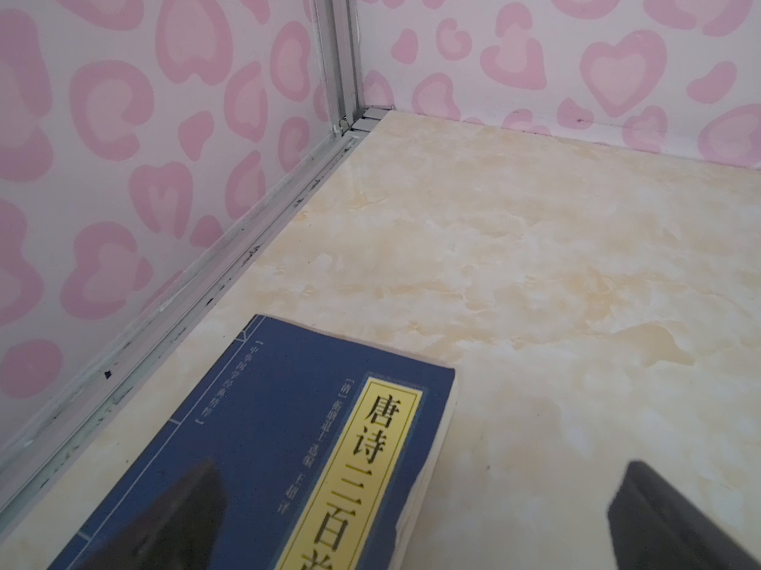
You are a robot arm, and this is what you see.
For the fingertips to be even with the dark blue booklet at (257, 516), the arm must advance 0.045 meters.
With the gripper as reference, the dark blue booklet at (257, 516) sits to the left.
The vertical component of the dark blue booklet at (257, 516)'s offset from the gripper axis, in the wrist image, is 0.080 meters down.
